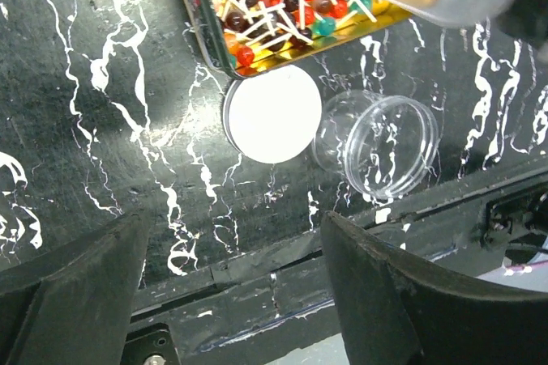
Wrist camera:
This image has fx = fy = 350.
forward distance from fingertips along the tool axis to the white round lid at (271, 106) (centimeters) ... 13.9
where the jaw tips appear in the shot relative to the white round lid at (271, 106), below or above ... below
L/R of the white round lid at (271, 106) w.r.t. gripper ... right
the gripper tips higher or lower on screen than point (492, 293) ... higher
